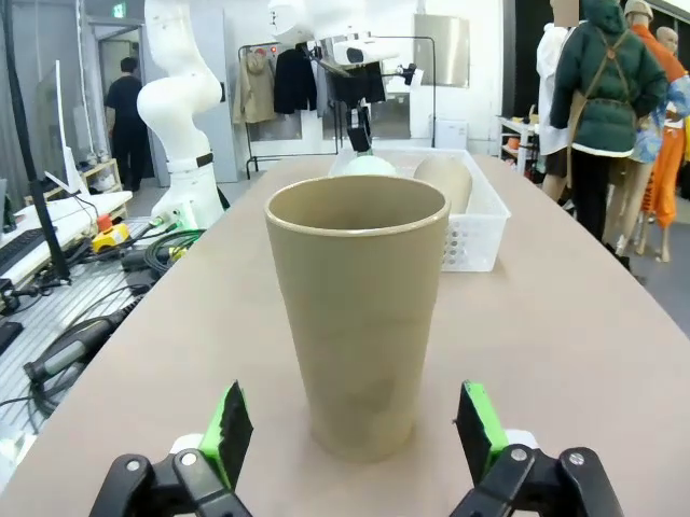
From the camera, how far is point x=680, y=193? (in mm) 3265 mm.
From the camera, how far is point x=454, y=359? (in mm) 305 mm.
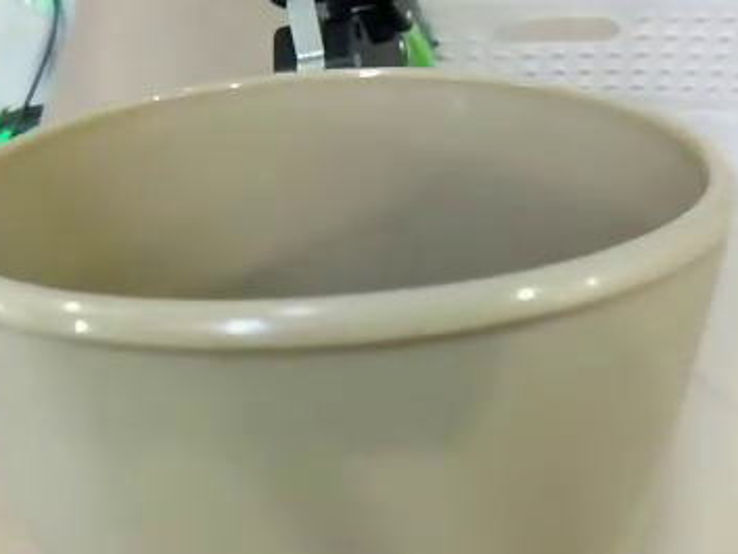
From the camera, how far is point x=720, y=538? (in mm) 207 mm.
From the camera, how far is point x=327, y=343? (in mm) 50 mm.
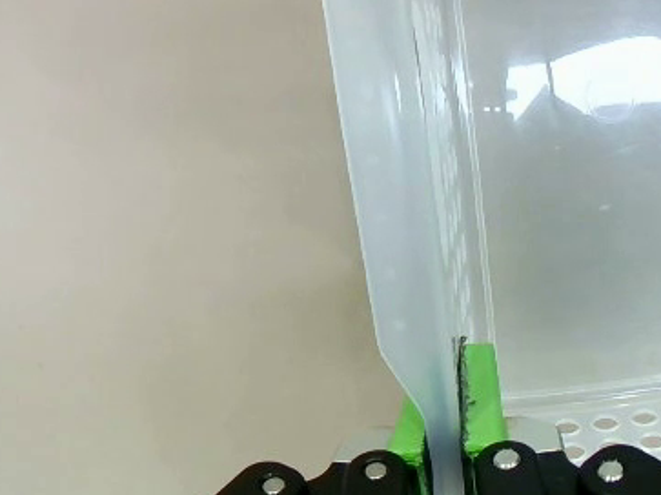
From the camera, how far is point x=53, y=233? (in mm) 243 mm.
From the camera, how far is point x=48, y=40? (in mm) 217 mm.
